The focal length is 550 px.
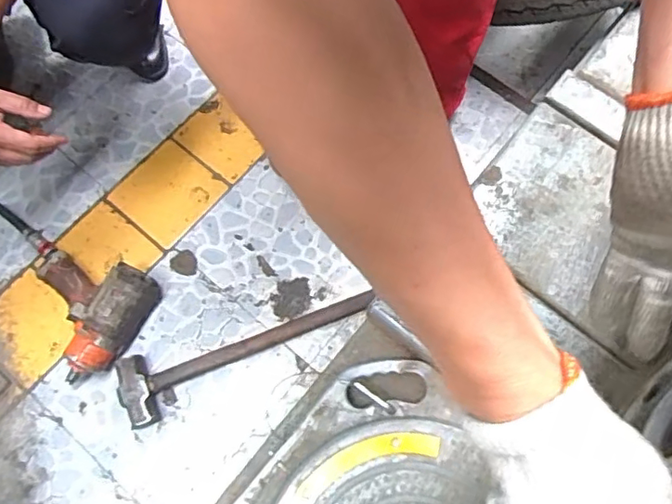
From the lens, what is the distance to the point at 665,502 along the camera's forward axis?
0.201m

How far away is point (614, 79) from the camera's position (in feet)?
2.536

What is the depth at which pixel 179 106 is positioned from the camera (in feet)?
3.264

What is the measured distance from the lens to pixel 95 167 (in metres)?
0.954

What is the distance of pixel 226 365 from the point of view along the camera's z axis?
2.814 ft

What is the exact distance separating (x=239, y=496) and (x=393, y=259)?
0.503 meters

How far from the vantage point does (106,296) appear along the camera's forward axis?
0.823m

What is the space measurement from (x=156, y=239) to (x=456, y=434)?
1.867 feet

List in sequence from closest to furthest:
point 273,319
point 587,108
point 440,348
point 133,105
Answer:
point 440,348, point 587,108, point 273,319, point 133,105

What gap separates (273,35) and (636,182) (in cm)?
23.3

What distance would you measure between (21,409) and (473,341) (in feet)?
2.699

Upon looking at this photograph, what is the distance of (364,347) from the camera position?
71.3 cm

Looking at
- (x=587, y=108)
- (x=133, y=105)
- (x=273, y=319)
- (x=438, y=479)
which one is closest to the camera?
(x=438, y=479)

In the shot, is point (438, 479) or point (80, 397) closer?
point (438, 479)

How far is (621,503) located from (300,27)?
220 millimetres

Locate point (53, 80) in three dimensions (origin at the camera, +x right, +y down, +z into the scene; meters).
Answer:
(-0.502, -0.306, 0.988)

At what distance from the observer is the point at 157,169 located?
0.963 m

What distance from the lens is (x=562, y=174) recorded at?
2.411ft

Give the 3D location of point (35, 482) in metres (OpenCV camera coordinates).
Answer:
(-0.423, 0.324, 0.805)

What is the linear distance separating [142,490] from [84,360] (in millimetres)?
203

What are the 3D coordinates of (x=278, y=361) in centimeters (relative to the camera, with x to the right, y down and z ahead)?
(-8.8, 16.9, 86.5)

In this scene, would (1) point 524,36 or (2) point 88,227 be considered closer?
(2) point 88,227

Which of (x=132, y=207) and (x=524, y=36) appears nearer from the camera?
(x=132, y=207)
